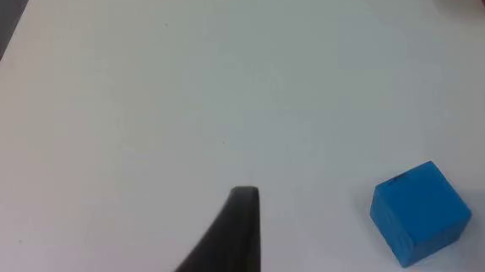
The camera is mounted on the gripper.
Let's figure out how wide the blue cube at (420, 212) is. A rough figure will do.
7 cm, roughly.
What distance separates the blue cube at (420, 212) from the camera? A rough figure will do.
About 37 cm from the camera.
